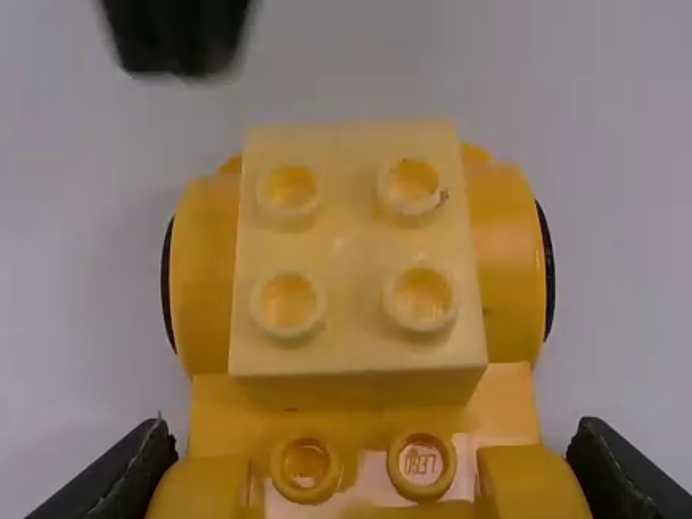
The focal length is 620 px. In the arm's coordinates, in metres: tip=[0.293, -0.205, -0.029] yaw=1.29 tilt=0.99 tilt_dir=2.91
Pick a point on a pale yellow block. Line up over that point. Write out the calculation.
Pale yellow block: pixel (358, 244)
Spot straight below the gripper: (358, 460)
Offset right in the image ≈ 0.003 m
Offset up in the image ≈ 0.023 m
Image right, in the arm's axes = (cos(yaw), sin(yaw)) = (cos(1.29), sin(1.29)) = (0.277, 0.961)
Image up, in the arm's axes = (-sin(yaw), cos(yaw)) = (-0.961, 0.277)
Move = offset right × image right + offset up × image up = 0.003 × (0.277, 0.961) + 0.023 × (-0.961, 0.277) = (-0.021, 0.009) m
Goal = tip + move = (0.293, -0.205) + (-0.021, 0.009) = (0.272, -0.196) m
Length of the move = √((-0.021)² + 0.009²) = 0.023 m
Lined up before moving (within 0.02 m)? 0.023 ≥ 0.02, so no
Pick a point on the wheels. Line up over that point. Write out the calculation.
Wheels: pixel (548, 268)
Spot straight below the gripper: (358, 460)
Offset right in the image ≈ 0.031 m
Offset up in the image ≈ 0.027 m
Image right, in the arm's axes = (cos(yaw), sin(yaw)) = (cos(1.29), sin(1.29)) = (0.277, 0.961)
Image up, in the arm's axes = (-sin(yaw), cos(yaw)) = (-0.961, 0.277)
Move = offset right × image right + offset up × image up = 0.031 × (0.277, 0.961) + 0.027 × (-0.961, 0.277) = (-0.017, 0.037) m
Goal = tip + move = (0.293, -0.205) + (-0.017, 0.037) = (0.276, -0.168) m
Length of the move = √((-0.017)² + 0.037²) = 0.041 m
Lined up before moving (within 0.02 m)? 0.041 ≥ 0.02, so no
